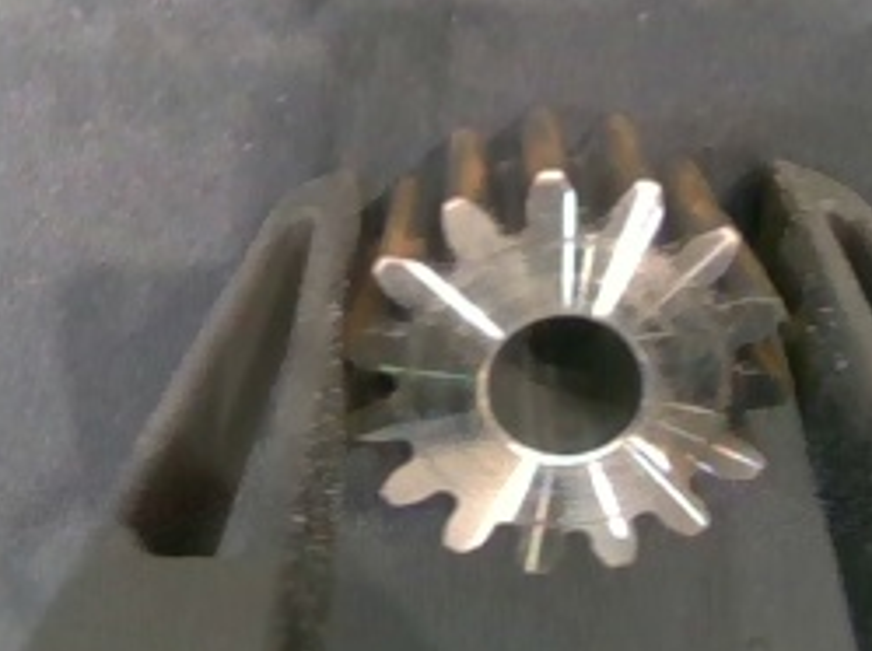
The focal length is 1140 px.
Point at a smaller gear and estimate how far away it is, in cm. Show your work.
Position in the image: (572, 334)
Opposite edges: (387, 352), (728, 389)
Apparent span = √((728 − 387)² + (389 − 352)²) = 343 px
Real span ≈ 3.2 cm
Depth = focal length × real span ÷ apparent span = 1140 × 3.2 ÷ 343 = 10.6 cm
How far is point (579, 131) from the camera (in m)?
0.123
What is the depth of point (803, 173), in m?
0.119
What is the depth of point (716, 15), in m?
0.118
